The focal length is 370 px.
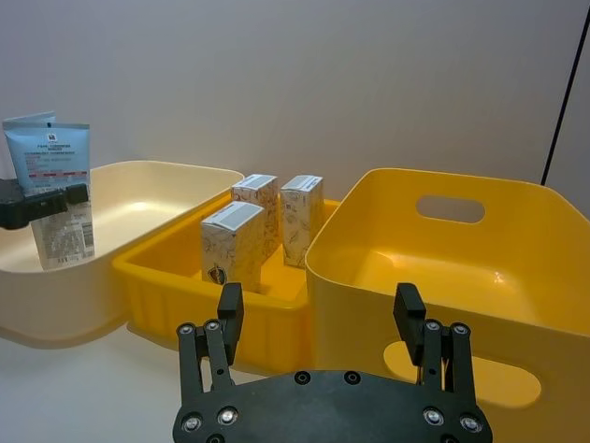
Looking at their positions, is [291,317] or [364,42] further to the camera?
[364,42]

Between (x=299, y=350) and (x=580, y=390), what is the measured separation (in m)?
0.177

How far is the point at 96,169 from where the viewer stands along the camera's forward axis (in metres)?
0.583

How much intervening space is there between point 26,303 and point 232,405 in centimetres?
27.7

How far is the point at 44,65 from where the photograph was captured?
2.124 feet

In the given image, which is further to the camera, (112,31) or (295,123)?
(112,31)

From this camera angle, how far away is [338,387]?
114 mm

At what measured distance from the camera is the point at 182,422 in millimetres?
107

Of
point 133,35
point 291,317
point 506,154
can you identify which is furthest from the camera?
point 133,35

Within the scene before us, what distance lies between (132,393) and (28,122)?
0.849 feet

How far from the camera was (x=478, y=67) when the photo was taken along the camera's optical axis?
1.368 ft

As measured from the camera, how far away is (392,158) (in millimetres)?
488

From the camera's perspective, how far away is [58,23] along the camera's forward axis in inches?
23.75

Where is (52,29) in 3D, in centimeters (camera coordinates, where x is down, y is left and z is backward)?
(-32.2, 40.5, -61.1)

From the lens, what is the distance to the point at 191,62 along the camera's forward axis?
543 mm

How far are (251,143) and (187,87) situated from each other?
5.22 inches

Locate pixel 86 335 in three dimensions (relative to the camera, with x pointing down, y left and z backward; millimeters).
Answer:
(103, 188, -329)

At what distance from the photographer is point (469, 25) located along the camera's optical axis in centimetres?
40.6

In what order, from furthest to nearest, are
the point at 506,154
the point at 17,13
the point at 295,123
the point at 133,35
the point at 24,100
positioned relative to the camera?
the point at 24,100 > the point at 17,13 > the point at 133,35 > the point at 295,123 > the point at 506,154

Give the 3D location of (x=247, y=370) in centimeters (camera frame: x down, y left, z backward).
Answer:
(12.3, 3.9, -30.3)

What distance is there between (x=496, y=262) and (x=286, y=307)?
307 mm

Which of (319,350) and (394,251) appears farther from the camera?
(394,251)

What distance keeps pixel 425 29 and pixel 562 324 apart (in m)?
0.341
